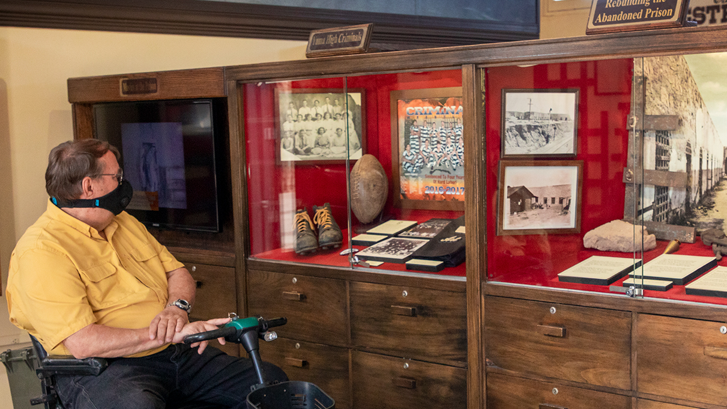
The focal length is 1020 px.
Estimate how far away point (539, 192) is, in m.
3.529
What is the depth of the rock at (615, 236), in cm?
330.5
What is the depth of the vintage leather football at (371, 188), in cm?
414.8
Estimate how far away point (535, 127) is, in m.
3.469
